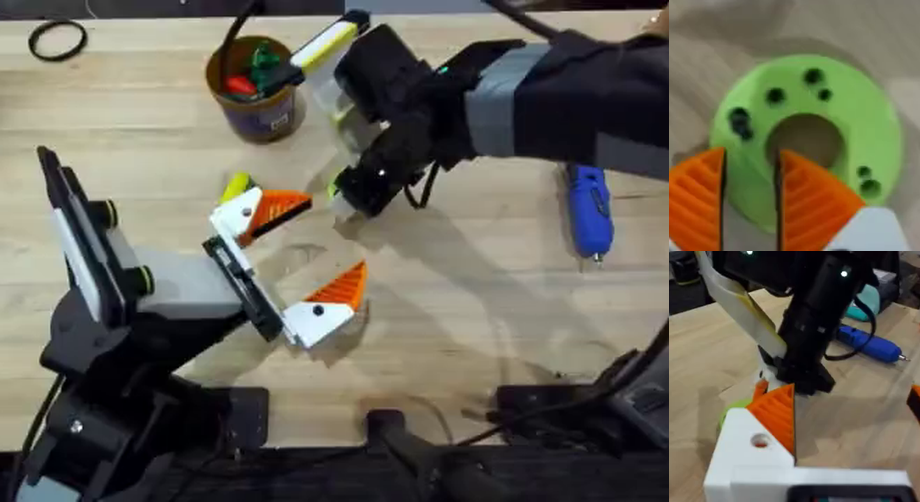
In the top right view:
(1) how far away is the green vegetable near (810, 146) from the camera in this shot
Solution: Roughly 22.3 centimetres
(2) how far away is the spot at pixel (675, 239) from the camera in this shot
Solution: Roughly 14.2 centimetres
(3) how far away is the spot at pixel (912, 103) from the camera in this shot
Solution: Roughly 22.1 centimetres
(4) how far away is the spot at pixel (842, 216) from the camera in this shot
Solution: Roughly 16.4 centimetres
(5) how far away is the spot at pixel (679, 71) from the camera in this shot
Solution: Roughly 20.9 centimetres
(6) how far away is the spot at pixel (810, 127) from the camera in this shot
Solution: Roughly 22.2 centimetres
